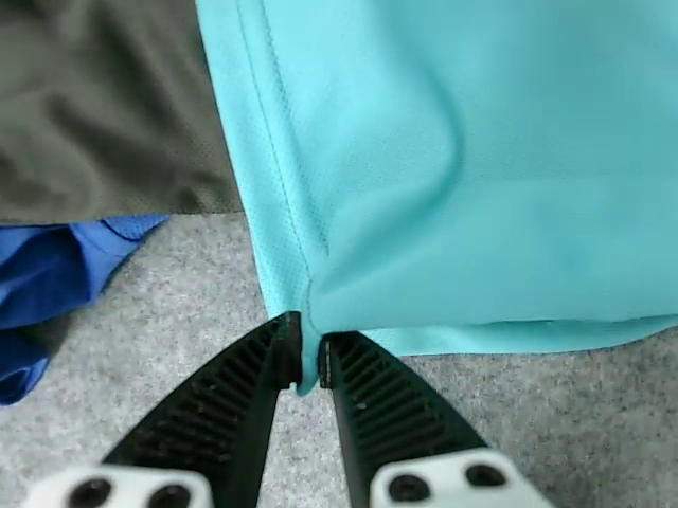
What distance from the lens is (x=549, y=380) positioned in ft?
0.551

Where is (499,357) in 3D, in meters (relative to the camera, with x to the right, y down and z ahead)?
(0.060, 0.038, 0.167)

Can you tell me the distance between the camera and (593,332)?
0.520 ft

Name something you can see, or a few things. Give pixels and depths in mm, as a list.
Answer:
- blue shirt (49, 280): 148 mm

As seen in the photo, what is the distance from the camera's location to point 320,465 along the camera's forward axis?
17.5 cm

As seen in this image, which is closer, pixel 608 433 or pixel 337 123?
pixel 337 123

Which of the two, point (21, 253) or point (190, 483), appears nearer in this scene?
point (190, 483)

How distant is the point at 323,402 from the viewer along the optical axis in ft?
0.564

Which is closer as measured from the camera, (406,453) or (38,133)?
(406,453)

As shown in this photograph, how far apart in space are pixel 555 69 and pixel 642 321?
3.36 inches

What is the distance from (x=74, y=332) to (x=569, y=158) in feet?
0.578

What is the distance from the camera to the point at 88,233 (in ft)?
0.479

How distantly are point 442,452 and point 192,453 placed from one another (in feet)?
0.139

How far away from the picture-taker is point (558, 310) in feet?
0.481

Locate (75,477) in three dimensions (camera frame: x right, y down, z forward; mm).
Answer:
(-38, 34, 72)

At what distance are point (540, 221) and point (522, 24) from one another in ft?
0.188

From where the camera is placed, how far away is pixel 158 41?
0.149 metres

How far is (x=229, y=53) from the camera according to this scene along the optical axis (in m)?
0.142
